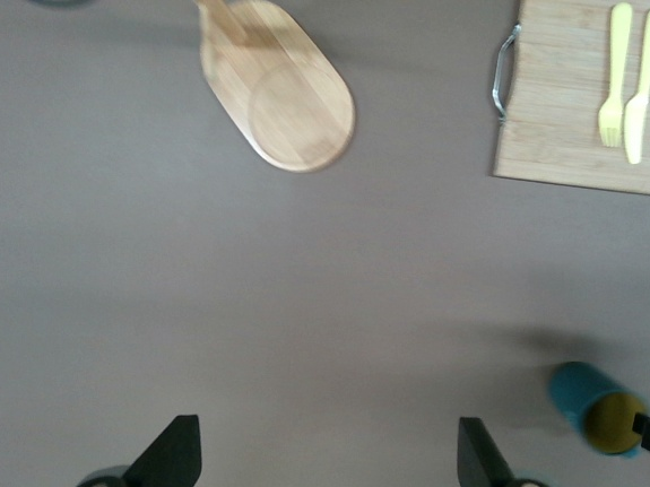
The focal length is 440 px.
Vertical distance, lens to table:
0.571 m
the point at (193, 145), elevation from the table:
0.000 m
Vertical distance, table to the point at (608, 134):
0.020 m
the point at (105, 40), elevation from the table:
0.000 m
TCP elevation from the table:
0.418 m
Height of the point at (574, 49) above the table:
0.017 m
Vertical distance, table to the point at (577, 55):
0.017 m
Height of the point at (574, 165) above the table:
0.017 m
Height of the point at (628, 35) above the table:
0.023 m
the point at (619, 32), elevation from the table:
0.022 m
